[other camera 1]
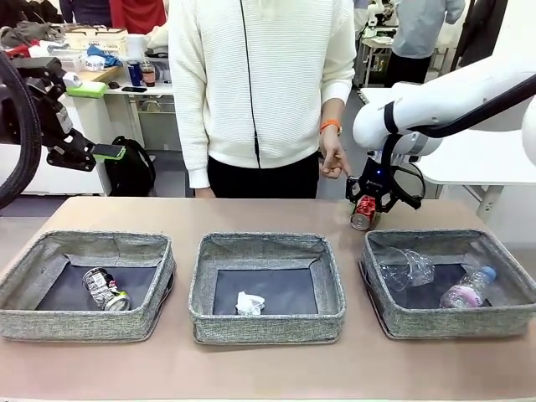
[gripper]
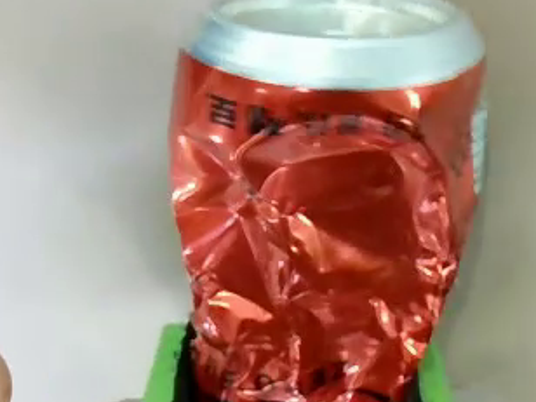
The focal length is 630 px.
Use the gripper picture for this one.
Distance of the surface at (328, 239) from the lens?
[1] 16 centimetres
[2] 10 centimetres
2
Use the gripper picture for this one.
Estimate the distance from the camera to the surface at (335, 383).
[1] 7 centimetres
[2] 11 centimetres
2
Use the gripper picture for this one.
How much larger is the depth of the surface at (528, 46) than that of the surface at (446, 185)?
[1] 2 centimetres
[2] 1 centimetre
1
